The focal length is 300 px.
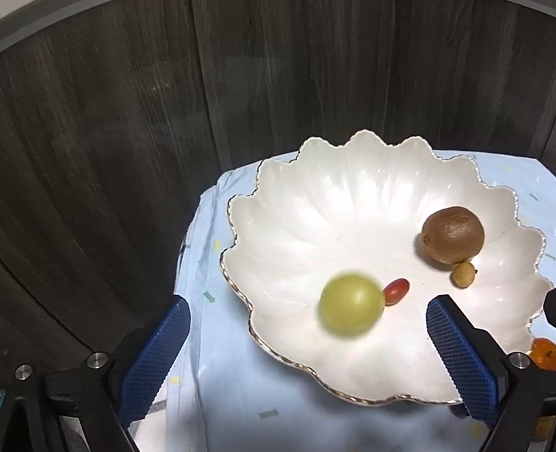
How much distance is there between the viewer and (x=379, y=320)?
0.768 ft

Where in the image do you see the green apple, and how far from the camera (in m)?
[351,304], 0.204 m

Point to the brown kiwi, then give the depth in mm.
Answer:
[453,235], 237 mm

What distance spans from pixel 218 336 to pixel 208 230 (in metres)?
0.12

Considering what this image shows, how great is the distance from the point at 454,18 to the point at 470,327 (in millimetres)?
591

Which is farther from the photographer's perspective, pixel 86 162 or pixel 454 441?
pixel 86 162

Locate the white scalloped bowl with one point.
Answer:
(484, 183)

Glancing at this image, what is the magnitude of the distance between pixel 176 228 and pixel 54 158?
0.791ft

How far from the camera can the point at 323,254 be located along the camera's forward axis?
0.953ft

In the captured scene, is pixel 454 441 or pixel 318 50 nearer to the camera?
pixel 454 441

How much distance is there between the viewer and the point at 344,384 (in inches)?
6.31

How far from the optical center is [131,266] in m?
0.48

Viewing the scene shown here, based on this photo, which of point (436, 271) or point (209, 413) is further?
point (436, 271)

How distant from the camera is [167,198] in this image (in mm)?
455

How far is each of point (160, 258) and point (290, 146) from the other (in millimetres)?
313

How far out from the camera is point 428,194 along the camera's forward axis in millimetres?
308

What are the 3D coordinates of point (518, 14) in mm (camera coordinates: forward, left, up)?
(289, -393, 355)

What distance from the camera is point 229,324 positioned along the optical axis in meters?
0.25

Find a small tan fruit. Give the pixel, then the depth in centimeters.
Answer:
[465, 275], 23.5 centimeters

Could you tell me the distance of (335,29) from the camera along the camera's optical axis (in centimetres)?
45.1

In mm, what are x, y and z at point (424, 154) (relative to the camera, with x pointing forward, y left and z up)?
(305, -164, 80)
